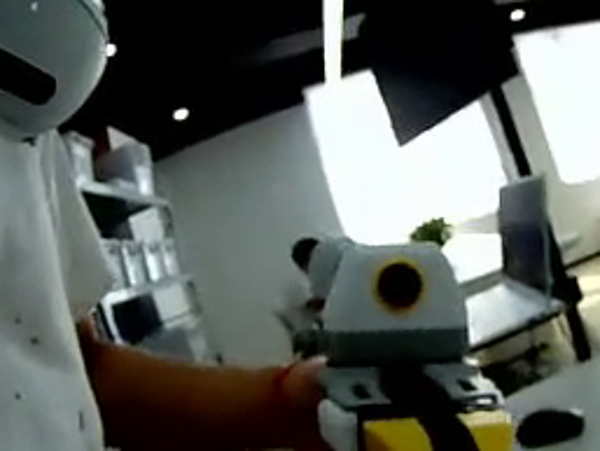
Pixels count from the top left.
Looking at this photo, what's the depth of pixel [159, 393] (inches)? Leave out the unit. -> 15.5
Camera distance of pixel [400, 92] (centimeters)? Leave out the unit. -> 121.2
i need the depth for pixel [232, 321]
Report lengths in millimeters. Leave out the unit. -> 4423
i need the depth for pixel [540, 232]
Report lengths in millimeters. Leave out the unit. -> 847
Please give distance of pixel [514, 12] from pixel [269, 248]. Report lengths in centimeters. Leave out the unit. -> 336.0
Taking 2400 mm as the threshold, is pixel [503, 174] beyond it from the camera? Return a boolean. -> True
